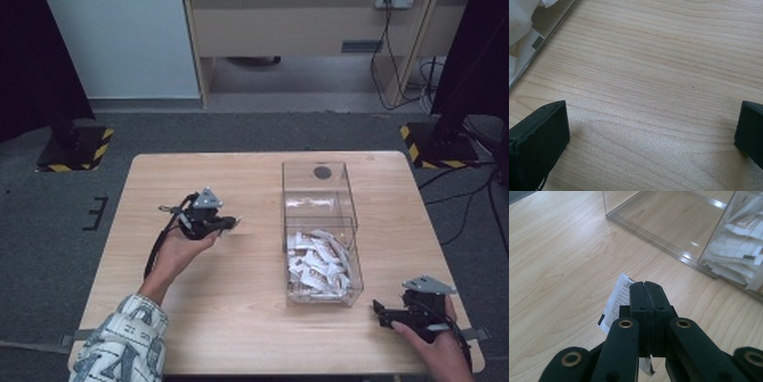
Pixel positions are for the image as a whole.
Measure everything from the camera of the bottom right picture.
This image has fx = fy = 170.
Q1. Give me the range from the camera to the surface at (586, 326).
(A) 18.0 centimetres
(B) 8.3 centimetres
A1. A

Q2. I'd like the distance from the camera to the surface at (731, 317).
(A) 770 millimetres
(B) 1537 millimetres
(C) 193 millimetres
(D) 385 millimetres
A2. C

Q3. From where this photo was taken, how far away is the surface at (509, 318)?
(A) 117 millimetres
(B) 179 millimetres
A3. B

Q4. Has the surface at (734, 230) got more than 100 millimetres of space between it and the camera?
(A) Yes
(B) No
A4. A

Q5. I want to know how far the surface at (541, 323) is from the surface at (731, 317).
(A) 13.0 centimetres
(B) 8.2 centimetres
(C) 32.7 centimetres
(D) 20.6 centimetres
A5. D

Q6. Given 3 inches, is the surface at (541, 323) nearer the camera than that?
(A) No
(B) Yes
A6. A

